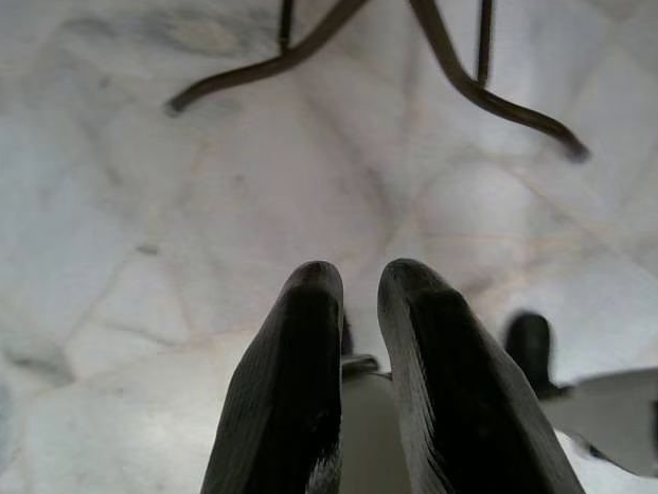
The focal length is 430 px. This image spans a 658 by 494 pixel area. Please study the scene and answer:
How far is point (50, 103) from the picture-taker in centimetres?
83.3

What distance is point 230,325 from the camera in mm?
680

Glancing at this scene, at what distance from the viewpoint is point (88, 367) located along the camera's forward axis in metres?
0.69

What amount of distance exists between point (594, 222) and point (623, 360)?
0.718ft

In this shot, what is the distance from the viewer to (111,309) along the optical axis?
68.9 centimetres

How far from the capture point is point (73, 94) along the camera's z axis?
0.83 m

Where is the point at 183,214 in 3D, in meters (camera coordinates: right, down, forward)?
(-0.237, -0.053, 0.699)

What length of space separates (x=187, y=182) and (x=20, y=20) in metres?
0.55

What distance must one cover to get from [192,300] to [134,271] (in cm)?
10.8

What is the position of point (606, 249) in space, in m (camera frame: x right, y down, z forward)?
(0.437, 0.004, 0.669)

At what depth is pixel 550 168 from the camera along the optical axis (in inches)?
26.96

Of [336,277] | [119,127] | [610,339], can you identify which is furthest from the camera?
[119,127]

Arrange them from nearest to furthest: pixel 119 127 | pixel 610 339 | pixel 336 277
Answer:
pixel 336 277 → pixel 610 339 → pixel 119 127

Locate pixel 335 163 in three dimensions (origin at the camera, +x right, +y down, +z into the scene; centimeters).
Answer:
(1.0, -13.5, 69.5)

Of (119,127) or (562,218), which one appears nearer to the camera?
(562,218)

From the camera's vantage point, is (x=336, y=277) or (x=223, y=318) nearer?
(x=336, y=277)

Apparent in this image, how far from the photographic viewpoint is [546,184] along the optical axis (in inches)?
26.80

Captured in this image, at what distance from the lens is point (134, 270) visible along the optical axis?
693mm

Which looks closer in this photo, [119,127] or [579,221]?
[579,221]

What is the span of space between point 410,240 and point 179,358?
0.41 metres

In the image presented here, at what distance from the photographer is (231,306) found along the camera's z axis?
682 mm

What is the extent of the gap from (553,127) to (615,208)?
0.19 metres

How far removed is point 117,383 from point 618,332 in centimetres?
79.3
